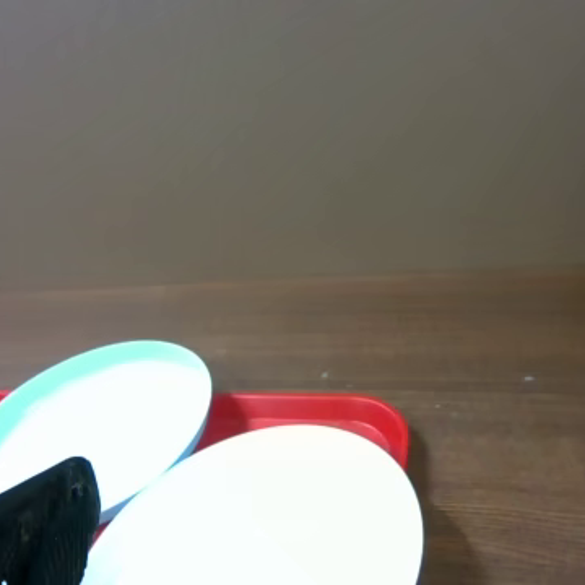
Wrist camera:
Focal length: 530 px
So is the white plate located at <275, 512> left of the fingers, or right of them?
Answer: left
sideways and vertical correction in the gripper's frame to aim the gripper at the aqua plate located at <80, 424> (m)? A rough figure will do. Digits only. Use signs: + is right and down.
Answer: -0.22, 0.20
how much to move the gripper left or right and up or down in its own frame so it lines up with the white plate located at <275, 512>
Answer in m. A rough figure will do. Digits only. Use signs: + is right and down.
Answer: -0.05, 0.18
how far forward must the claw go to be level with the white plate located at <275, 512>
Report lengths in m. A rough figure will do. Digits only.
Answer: 0.16
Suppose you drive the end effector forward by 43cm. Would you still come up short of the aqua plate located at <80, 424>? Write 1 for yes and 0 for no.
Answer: 0
